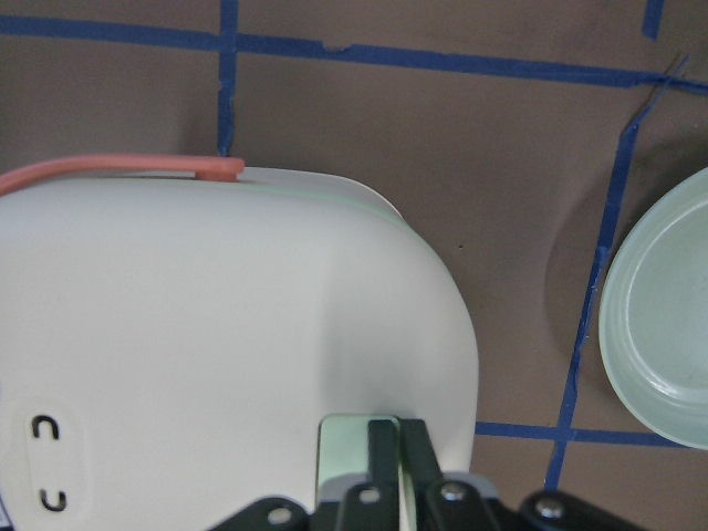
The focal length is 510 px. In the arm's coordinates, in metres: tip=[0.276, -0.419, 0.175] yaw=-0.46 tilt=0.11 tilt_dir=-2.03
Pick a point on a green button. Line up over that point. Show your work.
Green button: pixel (344, 447)
Going straight down, the gripper lands at: (375, 300)
Error right in the image ≈ -0.016 m
Error up in the image ≈ 0.003 m
Image right, in the arm's axes = (cos(yaw), sin(yaw)) = (cos(-0.46), sin(-0.46)) = (0.896, -0.444)
Image up, in the arm's axes = (-sin(yaw), cos(yaw)) = (0.444, 0.896)
Move = error right * image right + error up * image up = -0.016 * (0.896, -0.444) + 0.003 * (0.444, 0.896) = (-0.013, 0.010) m
Target = tip + move = (0.276, -0.419) + (-0.013, 0.010) = (0.263, -0.409) m
Distance to move = sqrt((-0.013)^2 + 0.010^2) = 0.016 m
Lined up before the move (within 0.02 m)? 0.016 < 0.02, so yes
